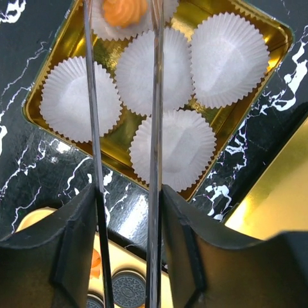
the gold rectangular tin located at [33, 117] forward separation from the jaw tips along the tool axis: 0.092 m.
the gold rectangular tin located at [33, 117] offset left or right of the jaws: Left by 0.086 m.
